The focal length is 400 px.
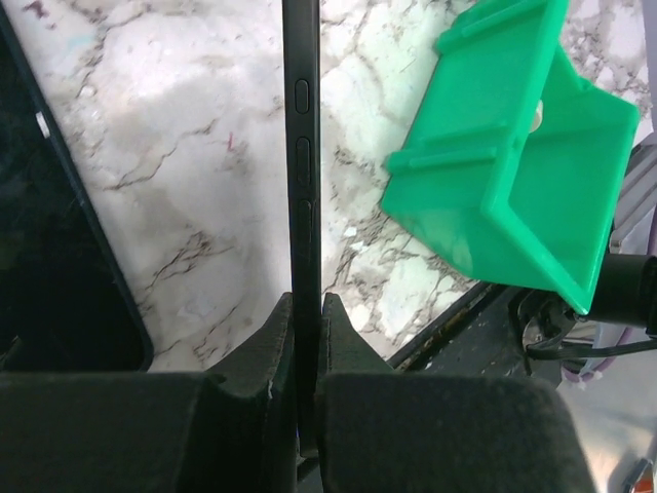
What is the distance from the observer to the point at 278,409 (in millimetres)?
70

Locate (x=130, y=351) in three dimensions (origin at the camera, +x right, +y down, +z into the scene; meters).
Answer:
(-0.077, 0.038, 0.152)

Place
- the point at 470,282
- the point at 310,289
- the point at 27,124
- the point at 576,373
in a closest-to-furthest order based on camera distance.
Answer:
the point at 310,289, the point at 27,124, the point at 470,282, the point at 576,373

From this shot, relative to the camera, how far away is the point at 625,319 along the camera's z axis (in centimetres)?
32.9

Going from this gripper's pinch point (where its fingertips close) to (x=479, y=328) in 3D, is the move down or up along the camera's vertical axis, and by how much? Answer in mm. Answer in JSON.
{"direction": "down", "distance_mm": 39}

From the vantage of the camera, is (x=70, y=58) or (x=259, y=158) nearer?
(x=70, y=58)

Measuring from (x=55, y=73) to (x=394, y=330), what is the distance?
0.206m

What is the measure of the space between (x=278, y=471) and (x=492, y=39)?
0.765 feet

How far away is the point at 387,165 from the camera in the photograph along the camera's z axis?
0.226 meters

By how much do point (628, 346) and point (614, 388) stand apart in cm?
19.6

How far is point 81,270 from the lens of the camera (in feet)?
0.459

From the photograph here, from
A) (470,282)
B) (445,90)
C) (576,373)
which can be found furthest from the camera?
(576,373)

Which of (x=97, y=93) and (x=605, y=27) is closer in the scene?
(x=97, y=93)

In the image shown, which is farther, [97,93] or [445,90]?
[445,90]

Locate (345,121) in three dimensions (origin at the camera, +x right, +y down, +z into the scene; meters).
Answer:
(0.007, -0.070, 0.216)

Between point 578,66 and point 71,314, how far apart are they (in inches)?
17.49

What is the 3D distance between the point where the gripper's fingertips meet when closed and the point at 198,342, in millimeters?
62

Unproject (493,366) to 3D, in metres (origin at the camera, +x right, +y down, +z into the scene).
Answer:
(0.127, 0.090, 0.316)

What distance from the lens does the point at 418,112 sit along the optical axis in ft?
0.812

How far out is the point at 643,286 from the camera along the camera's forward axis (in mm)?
315

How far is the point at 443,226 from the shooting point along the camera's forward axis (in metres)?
0.212

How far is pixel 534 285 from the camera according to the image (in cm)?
22.9

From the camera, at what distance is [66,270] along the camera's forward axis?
0.450 ft

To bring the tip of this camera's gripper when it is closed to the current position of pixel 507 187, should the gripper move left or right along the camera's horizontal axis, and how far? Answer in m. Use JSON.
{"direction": "right", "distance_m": 0.081}

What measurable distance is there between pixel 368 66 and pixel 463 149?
7.8 centimetres

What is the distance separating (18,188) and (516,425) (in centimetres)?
15.4

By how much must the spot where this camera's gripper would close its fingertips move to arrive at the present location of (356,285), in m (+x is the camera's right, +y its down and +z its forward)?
(0.021, 0.000, 0.079)
